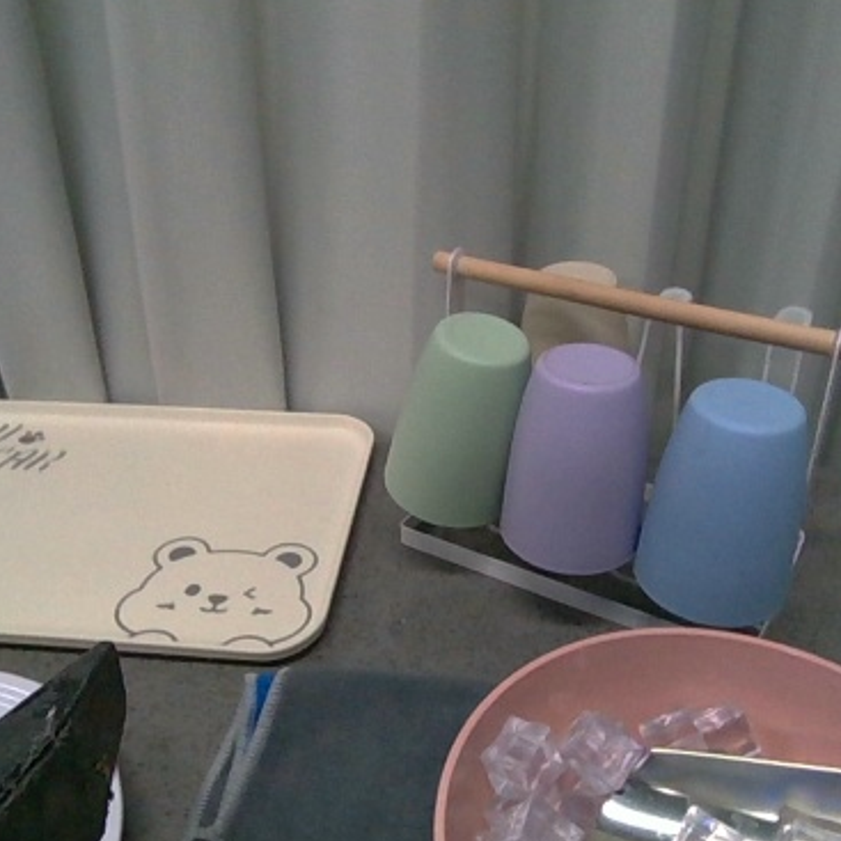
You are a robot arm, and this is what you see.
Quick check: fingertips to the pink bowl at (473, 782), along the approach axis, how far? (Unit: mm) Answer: 154
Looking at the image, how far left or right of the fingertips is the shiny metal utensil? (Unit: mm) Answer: right 110
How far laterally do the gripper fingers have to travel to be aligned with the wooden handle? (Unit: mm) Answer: right 131
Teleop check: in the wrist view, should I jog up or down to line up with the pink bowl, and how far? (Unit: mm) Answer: down 198
